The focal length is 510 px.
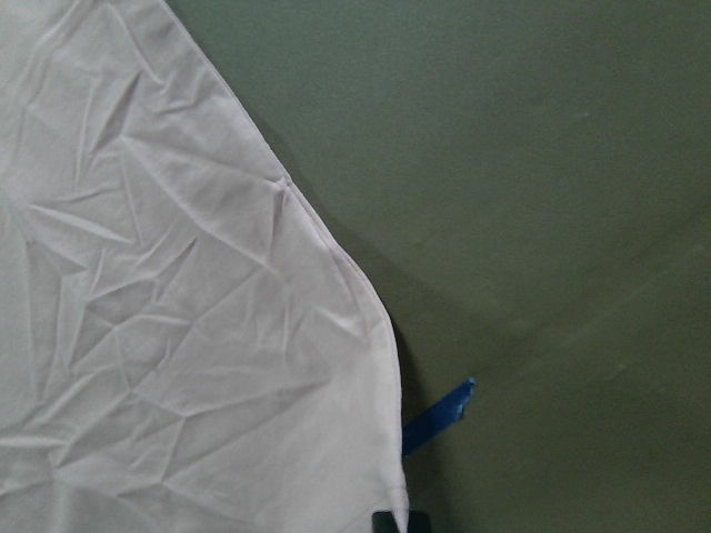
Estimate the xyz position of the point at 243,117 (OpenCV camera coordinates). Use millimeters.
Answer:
(-46, -61, 210)

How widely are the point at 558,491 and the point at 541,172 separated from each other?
118 mm

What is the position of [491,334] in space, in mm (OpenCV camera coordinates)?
(51, 26, 194)

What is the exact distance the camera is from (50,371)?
0.235 metres

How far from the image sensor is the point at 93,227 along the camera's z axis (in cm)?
22.6

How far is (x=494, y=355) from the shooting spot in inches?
7.62

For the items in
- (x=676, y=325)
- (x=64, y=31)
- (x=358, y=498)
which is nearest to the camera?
(x=676, y=325)

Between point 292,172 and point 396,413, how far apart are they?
10.2 cm

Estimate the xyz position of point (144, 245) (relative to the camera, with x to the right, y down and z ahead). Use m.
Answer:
(-0.092, -0.008, 0.222)

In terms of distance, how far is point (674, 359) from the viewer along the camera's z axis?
181 millimetres

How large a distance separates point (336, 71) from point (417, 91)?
0.033m

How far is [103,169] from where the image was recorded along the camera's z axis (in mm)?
224

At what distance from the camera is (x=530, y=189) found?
7.42 inches

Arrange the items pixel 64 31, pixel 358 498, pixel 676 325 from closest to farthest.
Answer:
pixel 676 325
pixel 358 498
pixel 64 31

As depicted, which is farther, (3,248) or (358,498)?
(3,248)

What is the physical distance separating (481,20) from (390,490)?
0.563 ft

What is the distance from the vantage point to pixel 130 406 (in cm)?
22.8

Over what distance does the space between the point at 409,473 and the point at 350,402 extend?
36 mm

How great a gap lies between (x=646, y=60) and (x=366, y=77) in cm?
9.9

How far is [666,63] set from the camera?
177 millimetres

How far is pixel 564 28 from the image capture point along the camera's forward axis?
0.183m

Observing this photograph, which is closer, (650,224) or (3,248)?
(650,224)

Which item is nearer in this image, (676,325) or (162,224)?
(676,325)
